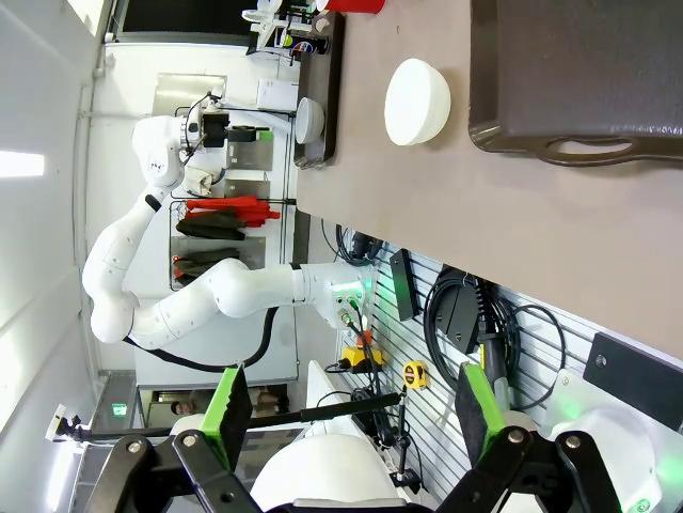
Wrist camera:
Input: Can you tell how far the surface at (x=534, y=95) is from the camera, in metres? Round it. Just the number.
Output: 0.31
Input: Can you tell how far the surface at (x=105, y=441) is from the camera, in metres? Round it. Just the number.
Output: 0.55
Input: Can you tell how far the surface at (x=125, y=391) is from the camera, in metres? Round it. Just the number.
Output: 4.43
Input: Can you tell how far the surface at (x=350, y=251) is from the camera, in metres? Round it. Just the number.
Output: 1.02
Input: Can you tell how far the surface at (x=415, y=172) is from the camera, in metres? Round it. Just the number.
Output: 0.53
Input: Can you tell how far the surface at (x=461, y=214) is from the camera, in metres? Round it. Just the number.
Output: 0.44
